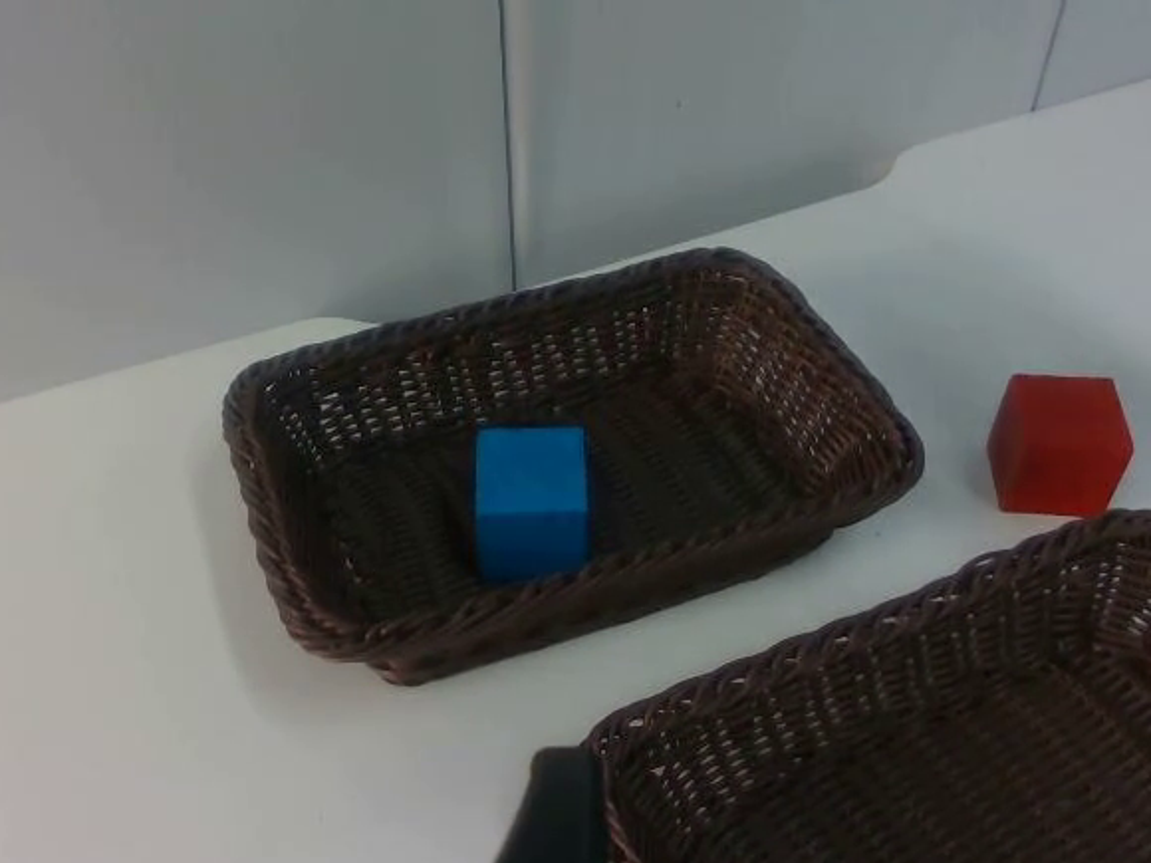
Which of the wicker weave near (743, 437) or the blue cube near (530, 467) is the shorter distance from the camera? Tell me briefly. Should be the blue cube.
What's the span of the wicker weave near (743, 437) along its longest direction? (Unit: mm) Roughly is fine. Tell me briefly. It's 294 millimeters long.
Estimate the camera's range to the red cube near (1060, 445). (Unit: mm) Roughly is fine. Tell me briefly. Around 573 millimeters.
